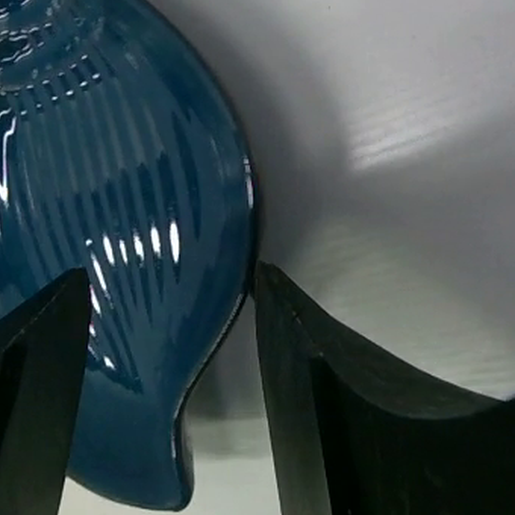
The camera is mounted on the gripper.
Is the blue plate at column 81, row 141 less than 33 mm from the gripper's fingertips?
no
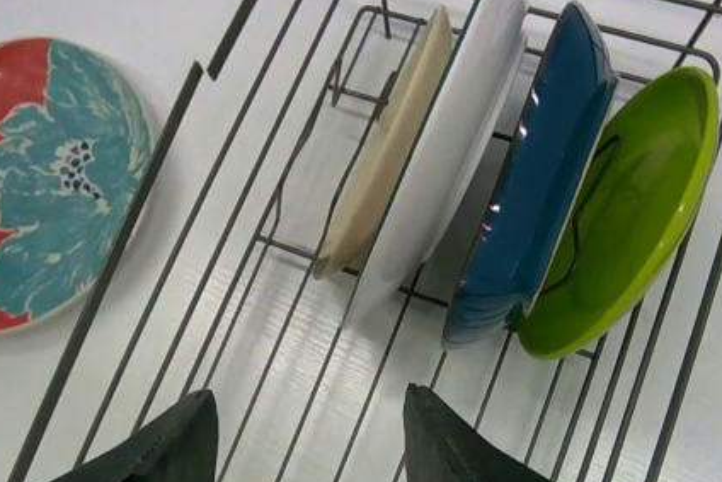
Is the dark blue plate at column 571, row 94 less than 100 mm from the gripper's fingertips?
no
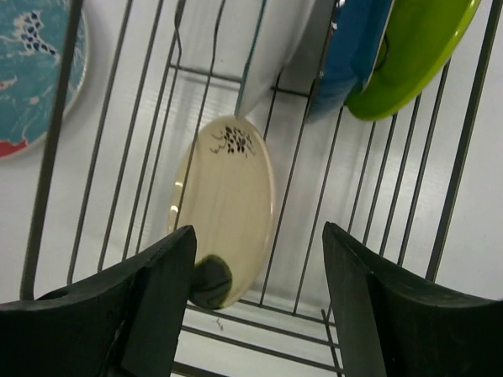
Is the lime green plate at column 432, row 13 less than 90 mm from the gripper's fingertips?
no
